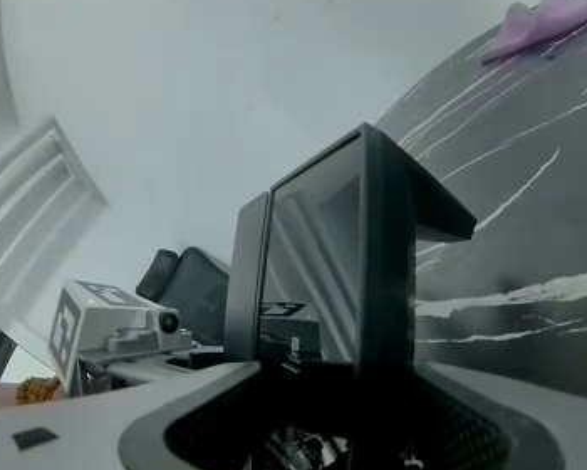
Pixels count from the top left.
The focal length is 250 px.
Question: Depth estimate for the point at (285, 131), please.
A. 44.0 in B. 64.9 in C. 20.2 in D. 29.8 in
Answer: D.

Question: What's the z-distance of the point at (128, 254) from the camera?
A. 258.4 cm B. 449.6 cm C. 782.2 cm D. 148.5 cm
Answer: D.

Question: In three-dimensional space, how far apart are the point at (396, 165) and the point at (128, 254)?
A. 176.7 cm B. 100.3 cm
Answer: A.

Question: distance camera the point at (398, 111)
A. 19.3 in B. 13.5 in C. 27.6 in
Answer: A.

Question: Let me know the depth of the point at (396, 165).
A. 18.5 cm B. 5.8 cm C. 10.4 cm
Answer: C.

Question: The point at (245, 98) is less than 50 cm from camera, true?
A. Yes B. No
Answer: B.

